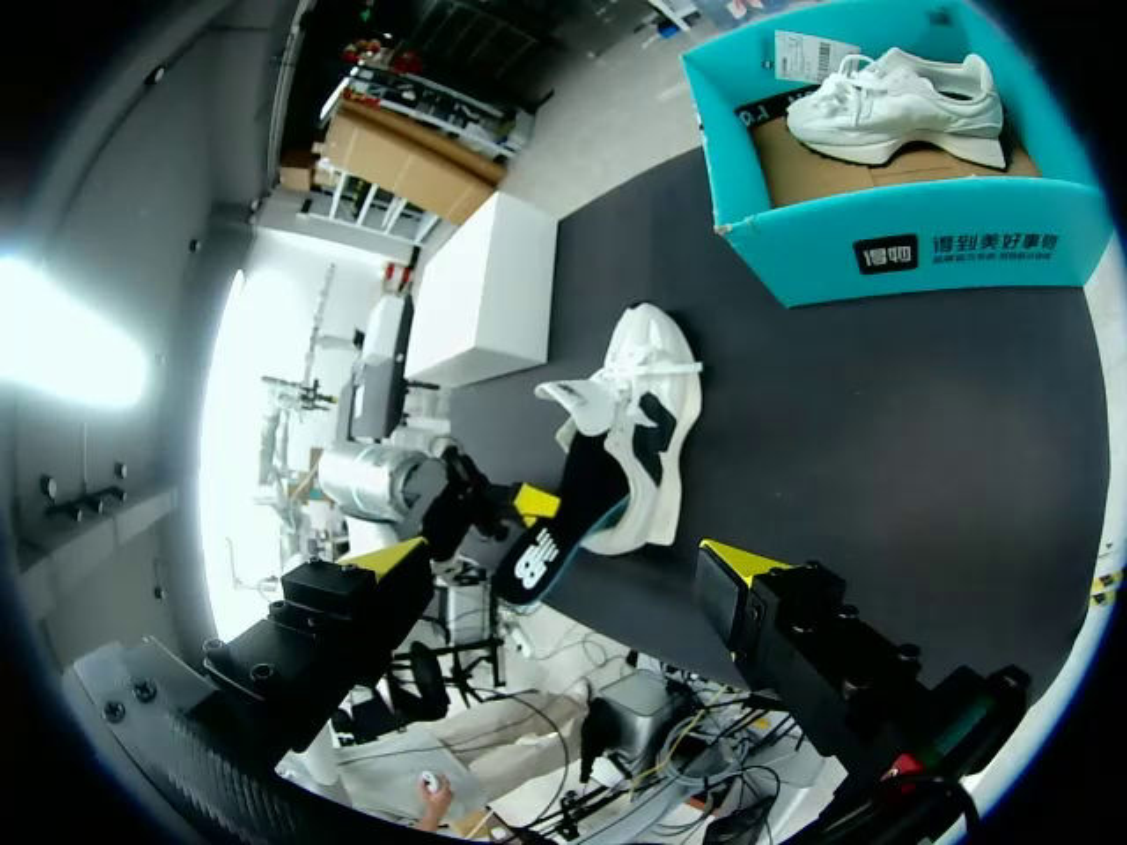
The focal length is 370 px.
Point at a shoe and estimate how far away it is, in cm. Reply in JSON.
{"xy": [640, 400], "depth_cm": 37.9}
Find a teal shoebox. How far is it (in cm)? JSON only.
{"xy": [816, 238], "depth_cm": 20.3}
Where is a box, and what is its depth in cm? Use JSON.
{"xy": [361, 145], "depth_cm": 226.7}
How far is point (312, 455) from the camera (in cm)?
356.5
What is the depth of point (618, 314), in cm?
51.8
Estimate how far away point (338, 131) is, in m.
2.052
